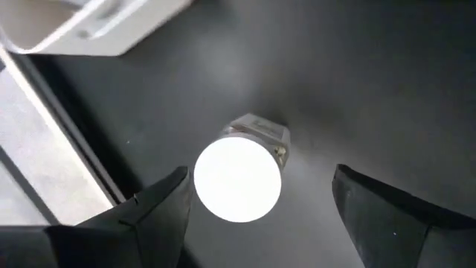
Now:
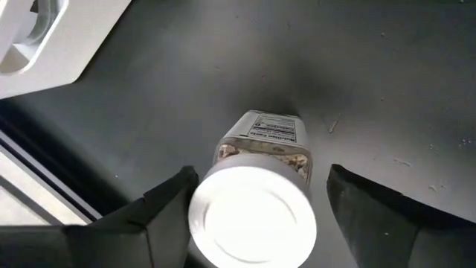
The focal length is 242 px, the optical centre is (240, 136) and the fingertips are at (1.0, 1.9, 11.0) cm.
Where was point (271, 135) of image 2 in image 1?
[267, 130]
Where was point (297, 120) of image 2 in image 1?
[286, 129]
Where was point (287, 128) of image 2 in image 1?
[277, 131]
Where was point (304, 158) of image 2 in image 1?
[284, 150]
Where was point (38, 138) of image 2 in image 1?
[73, 99]
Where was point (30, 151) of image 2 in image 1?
[68, 110]
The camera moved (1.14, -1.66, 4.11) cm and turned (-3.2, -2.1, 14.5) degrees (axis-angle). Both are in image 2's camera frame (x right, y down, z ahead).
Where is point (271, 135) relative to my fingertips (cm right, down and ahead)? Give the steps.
Same point in image 1: (267, 130)
Lens distortion: small
Without the rotation = (267, 130) rotated by (3.2, 2.1, -14.5) degrees = (272, 109)
Disparity in y = 109 − 135 = -26 px
Pixels from centre = 109 − 136 = -27 px
Depth = (focal length × move down − pixels from centre × move ahead) / disparity = (242 × (-1.66) − (-27) × 4.11) / (-26) = (-401.72 − (-110.97)) / (-26) = -290.75 / (-26) = 11.2 cm
Right of the camera = (x − centre x) × depth / focal length = (271 − 240) × 11.2 / 242 = 1.4 cm
Down from the camera = (y − centre y) × depth / focal length = (135 − 136) × 11.2 / 242 = 0.0 cm
Offset = (right, down, depth) − fingertips = (1.4, 0.0, 11.2) − (1.0, 1.9, 11.0) = (0.4, -1.9, 0.2) cm
Is that point where the fingertips would close? maybe
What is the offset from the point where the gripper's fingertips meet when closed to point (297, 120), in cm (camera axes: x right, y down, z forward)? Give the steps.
Same point in image 1: (286, 129)
Lens distortion: small
Without the rotation = (286, 129) rotated by (3.2, 2.1, -14.5) degrees = (290, 103)
Disparity in y = 103 − 120 = -17 px
Pixels from centre = 103 − 136 = -33 px
Depth = (focal length × move down − pixels from centre × move ahead) / disparity = (242 × (-1.66) − (-33) × 4.11) / (-17) = (-401.72 − (-135.63)) / (-17) = -266.09 / (-17) = 15.7 cm
Right of the camera = (x − centre x) × depth / focal length = (297 − 240) × 15.7 / 242 = 3.7 cm
Down from the camera = (y − centre y) × depth / focal length = (120 − 136) × 15.7 / 242 = -1.0 cm
Offset = (right, down, depth) − fingertips = (3.7, -1.0, 15.7) − (1.0, 1.9, 11.0) = (2.7, -2.9, 4.7) cm
Is that point where the fingertips would close? no
